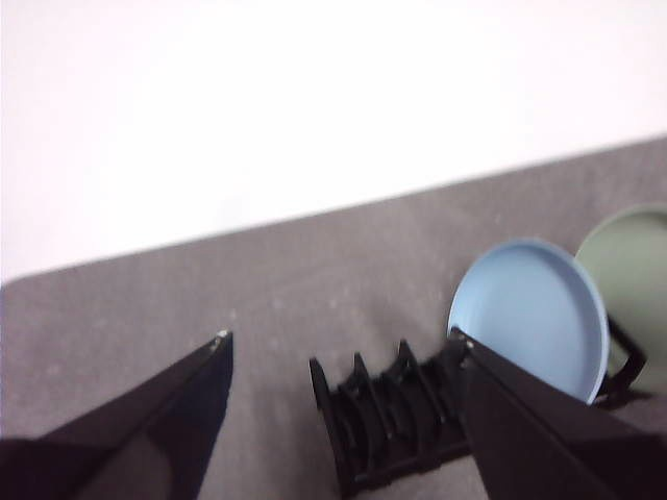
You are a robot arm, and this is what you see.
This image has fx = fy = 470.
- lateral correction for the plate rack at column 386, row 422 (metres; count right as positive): +0.04
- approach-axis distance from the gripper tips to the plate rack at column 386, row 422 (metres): 0.25
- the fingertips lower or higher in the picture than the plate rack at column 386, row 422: higher
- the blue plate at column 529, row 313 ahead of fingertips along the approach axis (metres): 0.33
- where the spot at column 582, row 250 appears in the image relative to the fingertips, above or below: above
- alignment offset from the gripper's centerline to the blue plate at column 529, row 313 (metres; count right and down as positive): [+0.20, +0.17]
